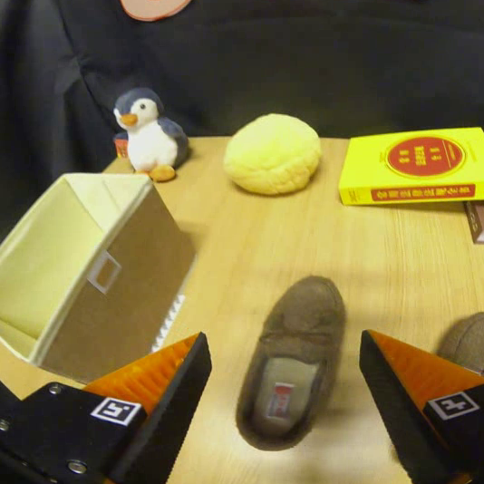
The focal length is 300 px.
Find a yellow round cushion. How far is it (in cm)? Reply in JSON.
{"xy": [272, 153], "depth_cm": 45.0}
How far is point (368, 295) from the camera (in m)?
0.360
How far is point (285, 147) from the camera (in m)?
0.451
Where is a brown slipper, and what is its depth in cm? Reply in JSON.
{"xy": [295, 364], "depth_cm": 22.8}
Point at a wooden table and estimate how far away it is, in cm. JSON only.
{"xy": [384, 261], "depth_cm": 39.3}
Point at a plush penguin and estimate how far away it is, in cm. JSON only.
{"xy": [149, 133], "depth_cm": 53.2}
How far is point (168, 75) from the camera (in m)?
0.701
